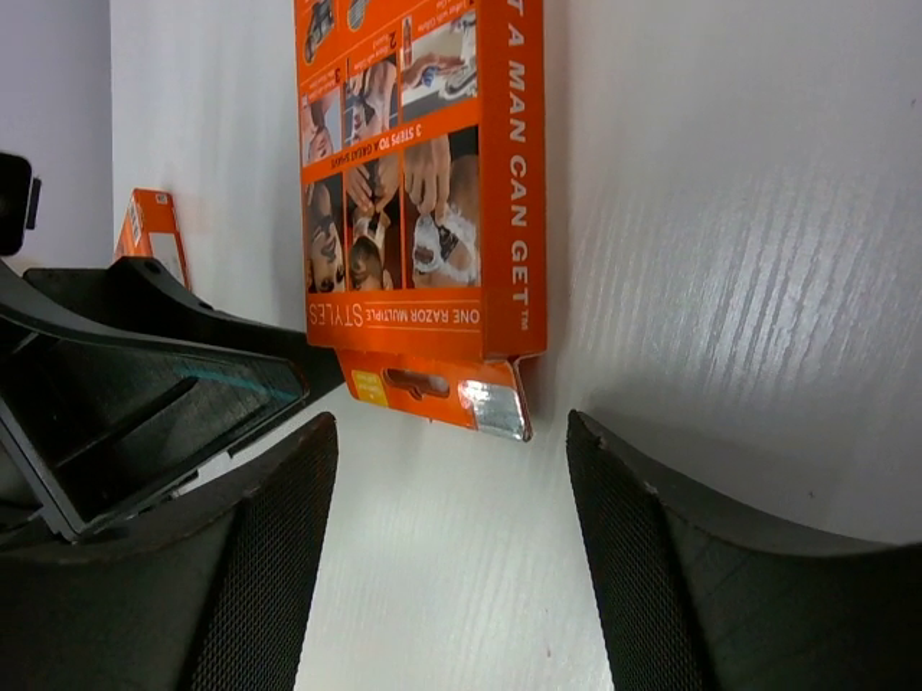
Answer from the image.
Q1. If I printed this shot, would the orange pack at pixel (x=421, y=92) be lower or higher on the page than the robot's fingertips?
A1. higher

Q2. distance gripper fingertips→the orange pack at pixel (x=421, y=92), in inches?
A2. 3.5 in

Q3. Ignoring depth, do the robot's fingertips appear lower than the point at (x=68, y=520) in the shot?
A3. no

